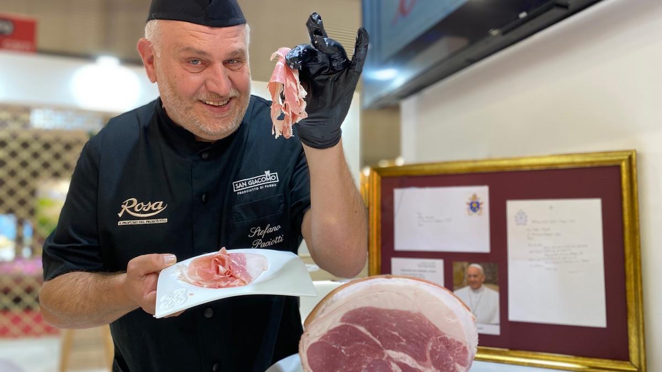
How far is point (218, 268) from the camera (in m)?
0.889
